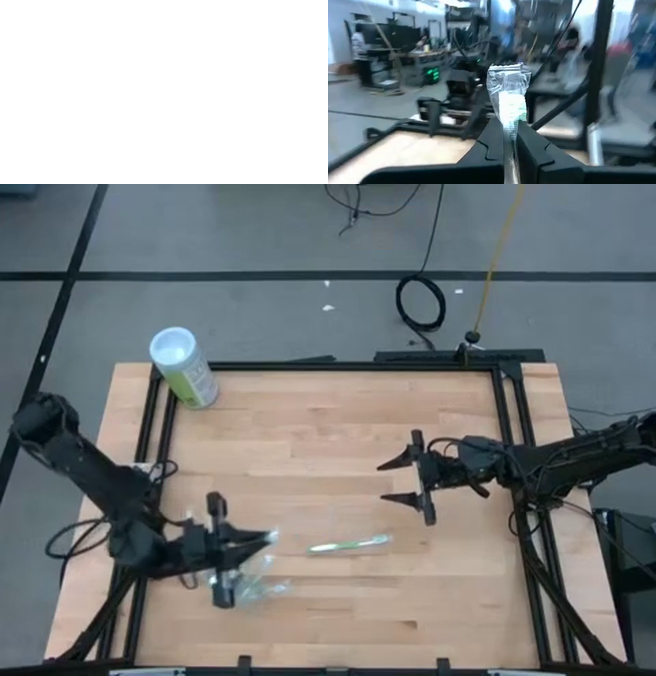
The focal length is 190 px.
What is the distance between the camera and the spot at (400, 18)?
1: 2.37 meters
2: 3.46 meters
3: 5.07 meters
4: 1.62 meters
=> 3: 5.07 meters
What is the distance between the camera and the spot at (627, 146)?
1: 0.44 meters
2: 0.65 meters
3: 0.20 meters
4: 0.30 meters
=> 2: 0.65 meters
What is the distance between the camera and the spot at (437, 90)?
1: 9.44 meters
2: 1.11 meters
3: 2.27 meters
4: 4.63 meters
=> 4: 4.63 meters
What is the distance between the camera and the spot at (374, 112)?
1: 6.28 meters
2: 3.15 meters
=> 2: 3.15 meters
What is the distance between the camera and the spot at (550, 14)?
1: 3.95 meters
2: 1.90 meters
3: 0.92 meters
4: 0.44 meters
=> 1: 3.95 meters
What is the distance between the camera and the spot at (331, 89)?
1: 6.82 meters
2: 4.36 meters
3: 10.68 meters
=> 2: 4.36 meters
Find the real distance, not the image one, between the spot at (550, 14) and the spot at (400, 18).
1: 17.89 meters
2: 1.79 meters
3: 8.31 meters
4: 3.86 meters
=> 4: 3.86 meters
